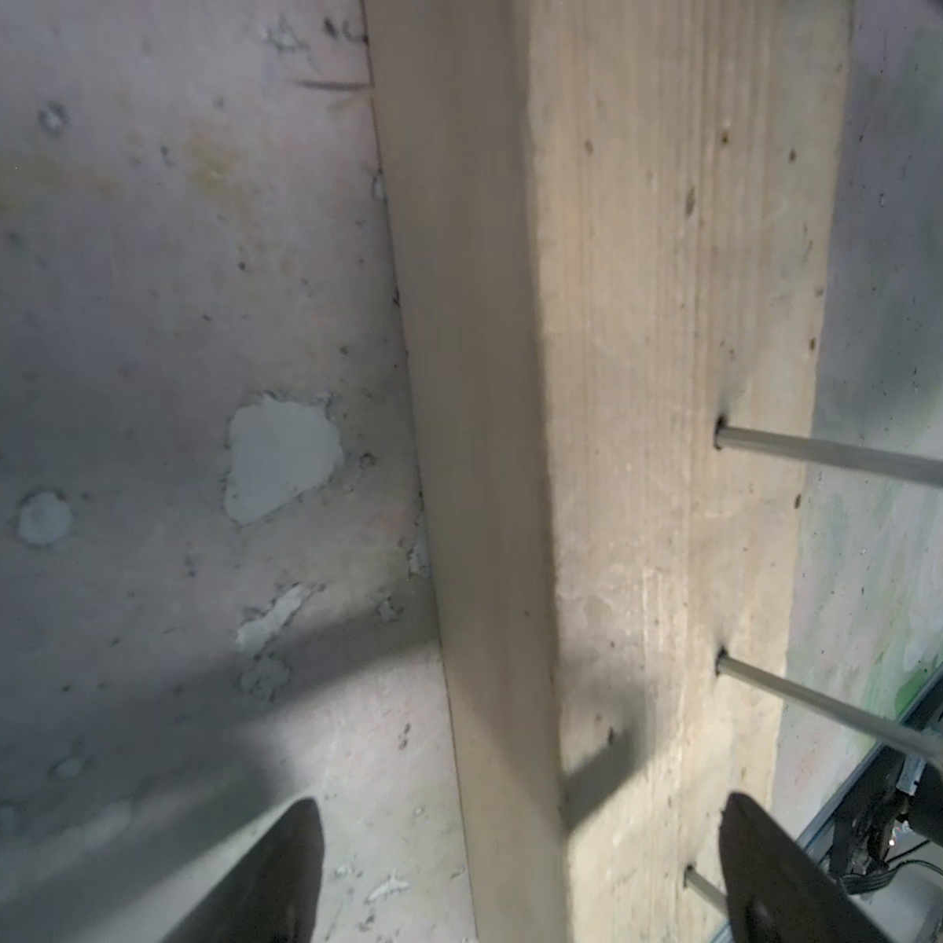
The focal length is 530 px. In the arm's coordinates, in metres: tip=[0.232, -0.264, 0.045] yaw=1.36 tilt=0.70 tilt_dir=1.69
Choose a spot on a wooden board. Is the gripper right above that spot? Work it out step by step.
Wooden board: pixel (608, 145)
Spot straight below the gripper: (501, 785)
Error right in the image ≈ 0.011 m
Error up in the image ≈ 0.100 m
Image right, in the arm's axes = (cos(yaw), sin(yaw)) = (cos(1.36), sin(1.36)) = (0.209, 0.978)
Image up, in the arm's axes = (-sin(yaw), cos(yaw)) = (-0.978, 0.209)
Move = error right × image right + error up × image up = 0.011 × (0.209, 0.978) + 0.100 × (-0.978, 0.209) = (-0.096, 0.032) m
Goal = tip + move = (0.232, -0.264) + (-0.096, 0.032) = (0.136, -0.232) m
Distance to move = √((-0.096)² + 0.032²) = 0.101 m
Lined up (within 0.02 m)? 0.101 ≥ 0.02, so no
